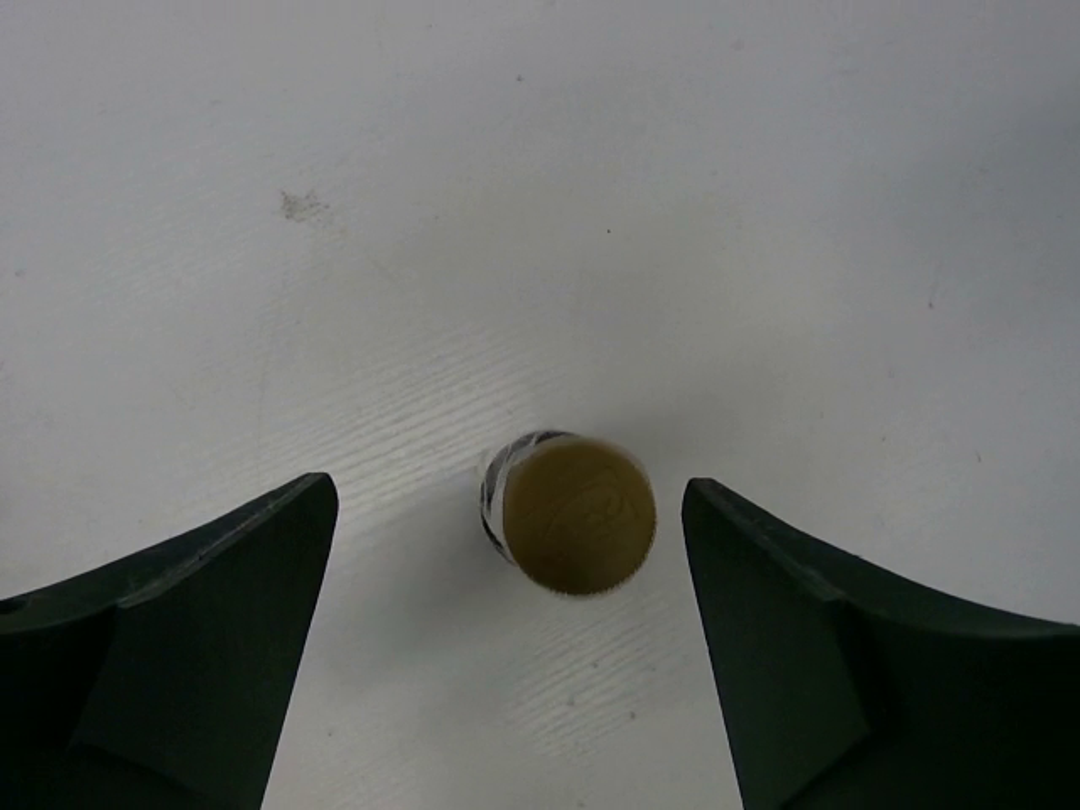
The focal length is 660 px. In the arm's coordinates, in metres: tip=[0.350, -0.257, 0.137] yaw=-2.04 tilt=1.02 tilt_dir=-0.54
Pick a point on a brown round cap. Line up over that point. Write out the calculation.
Brown round cap: pixel (579, 507)
Going straight down, the gripper lands at: (508, 490)
Offset right in the image: about 0.011 m
Offset up in the image: about -0.004 m
Image right, in the arm's axes = (cos(yaw), sin(yaw)) = (cos(-2.04), sin(-2.04)) = (-0.452, -0.892)
Image up, in the arm's axes = (-sin(yaw), cos(yaw)) = (0.892, -0.452)
Move = offset right * image right + offset up * image up = 0.011 * (-0.452, -0.892) + (-0.004) * (0.892, -0.452) = (-0.009, -0.008) m
Goal = tip + move = (0.350, -0.257) + (-0.009, -0.008) = (0.341, -0.265) m
Distance to move = sqrt((-0.009)^2 + (-0.008)^2) = 0.012 m
Already lined up (within 0.02 m)? 0.012 < 0.02, so yes
